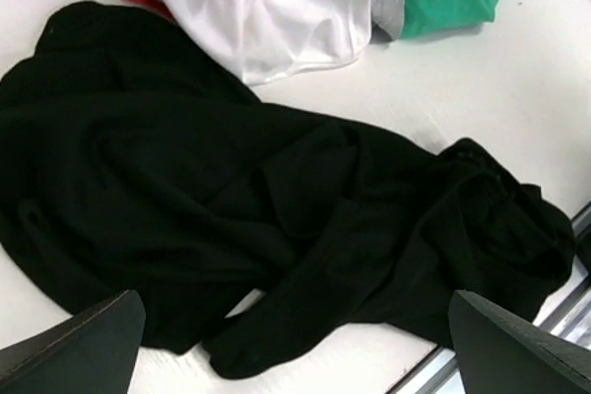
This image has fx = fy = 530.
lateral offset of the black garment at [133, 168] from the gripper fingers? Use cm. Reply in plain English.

9.6 centimetres left, more or less.

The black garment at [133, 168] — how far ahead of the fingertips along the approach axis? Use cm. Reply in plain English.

14.8 centimetres along the approach axis.

